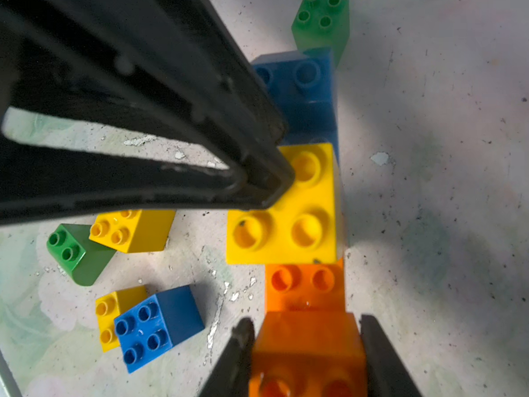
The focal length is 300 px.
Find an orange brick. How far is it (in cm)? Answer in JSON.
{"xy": [309, 362], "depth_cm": 7.4}
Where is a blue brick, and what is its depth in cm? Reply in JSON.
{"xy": [163, 321], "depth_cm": 18.1}
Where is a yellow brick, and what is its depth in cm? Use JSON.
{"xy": [133, 230], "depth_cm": 19.9}
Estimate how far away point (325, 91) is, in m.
0.101
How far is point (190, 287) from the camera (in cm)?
22.2
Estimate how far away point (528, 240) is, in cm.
19.6
